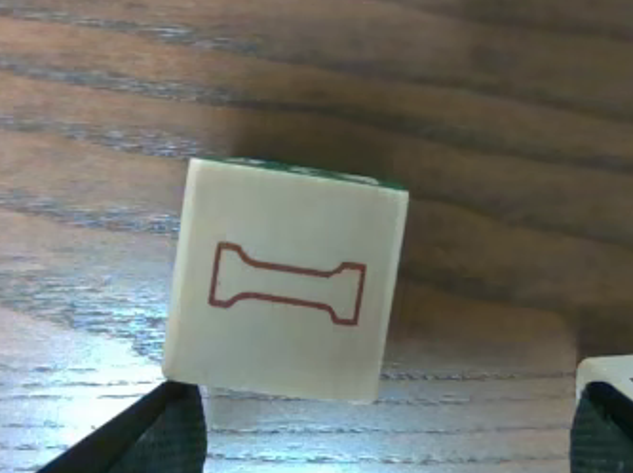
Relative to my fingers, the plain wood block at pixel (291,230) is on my left.
